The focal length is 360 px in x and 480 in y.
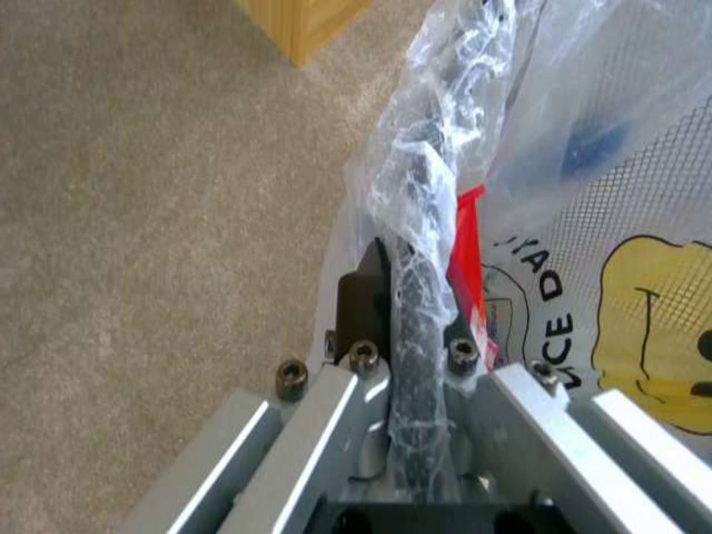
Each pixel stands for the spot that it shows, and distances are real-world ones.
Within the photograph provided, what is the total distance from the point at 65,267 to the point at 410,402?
1.677 feet

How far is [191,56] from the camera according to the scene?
0.59 m

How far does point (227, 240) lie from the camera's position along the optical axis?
19.76 inches

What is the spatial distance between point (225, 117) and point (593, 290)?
0.52 metres

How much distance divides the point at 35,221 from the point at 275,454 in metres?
0.55

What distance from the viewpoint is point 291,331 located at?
0.48m

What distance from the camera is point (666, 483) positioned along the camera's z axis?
6.5 centimetres

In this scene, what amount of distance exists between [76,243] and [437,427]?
52.4 centimetres

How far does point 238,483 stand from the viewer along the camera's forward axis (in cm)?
7.6

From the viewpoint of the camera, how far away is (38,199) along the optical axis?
1.526 ft

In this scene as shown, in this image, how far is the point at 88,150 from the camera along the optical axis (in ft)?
1.64

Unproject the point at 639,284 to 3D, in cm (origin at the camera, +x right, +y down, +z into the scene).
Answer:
(17.4, 0.7, 21.7)

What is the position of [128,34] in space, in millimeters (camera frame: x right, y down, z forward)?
(-361, -282, 574)

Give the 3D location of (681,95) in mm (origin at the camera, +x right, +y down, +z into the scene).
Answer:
(157, -62, 171)

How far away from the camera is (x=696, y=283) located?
0.644ft

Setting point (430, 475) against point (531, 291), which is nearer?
point (430, 475)

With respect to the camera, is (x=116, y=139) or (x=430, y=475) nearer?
(x=430, y=475)

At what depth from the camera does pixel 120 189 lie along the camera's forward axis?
0.49m

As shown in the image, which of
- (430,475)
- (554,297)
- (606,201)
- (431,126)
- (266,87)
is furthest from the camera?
(266,87)

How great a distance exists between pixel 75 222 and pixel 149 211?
88mm

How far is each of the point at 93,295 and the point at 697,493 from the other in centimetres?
53.9

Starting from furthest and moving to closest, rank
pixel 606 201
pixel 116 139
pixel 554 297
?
pixel 116 139, pixel 554 297, pixel 606 201

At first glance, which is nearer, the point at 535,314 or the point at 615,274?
the point at 615,274
